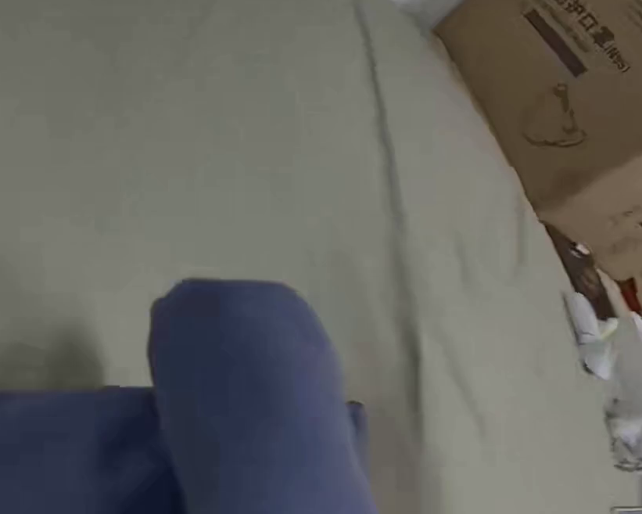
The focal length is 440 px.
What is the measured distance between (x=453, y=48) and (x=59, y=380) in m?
1.055

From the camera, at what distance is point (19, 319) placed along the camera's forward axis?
0.523 feet

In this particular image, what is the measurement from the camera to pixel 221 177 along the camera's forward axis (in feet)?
0.917

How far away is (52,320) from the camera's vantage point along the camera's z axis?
0.552 ft

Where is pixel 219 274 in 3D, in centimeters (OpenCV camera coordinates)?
(-5.4, 0.9, 23.6)

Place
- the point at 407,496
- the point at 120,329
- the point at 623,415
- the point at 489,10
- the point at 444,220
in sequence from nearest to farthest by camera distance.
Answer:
1. the point at 120,329
2. the point at 407,496
3. the point at 444,220
4. the point at 623,415
5. the point at 489,10

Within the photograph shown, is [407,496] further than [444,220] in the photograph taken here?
No

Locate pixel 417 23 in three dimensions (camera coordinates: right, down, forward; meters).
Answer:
(0.221, -0.552, 0.952)

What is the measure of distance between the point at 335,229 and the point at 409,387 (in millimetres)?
121

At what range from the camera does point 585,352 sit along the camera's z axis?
552 mm

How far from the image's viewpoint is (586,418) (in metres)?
0.474

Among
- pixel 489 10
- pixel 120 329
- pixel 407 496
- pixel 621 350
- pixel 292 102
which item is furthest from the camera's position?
pixel 489 10

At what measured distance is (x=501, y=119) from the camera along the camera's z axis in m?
0.822

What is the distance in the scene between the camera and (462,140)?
2.065 feet

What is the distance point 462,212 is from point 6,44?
1.472 feet

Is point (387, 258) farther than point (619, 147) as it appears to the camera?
No

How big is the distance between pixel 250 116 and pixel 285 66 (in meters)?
0.114

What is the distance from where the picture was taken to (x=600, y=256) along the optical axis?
0.852 metres

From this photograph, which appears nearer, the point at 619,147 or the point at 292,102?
the point at 292,102

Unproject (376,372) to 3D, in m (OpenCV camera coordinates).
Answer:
(0.035, 0.071, 0.270)

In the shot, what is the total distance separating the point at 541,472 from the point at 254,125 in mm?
387

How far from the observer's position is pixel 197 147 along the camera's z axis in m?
0.282

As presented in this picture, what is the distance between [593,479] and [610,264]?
0.628 metres
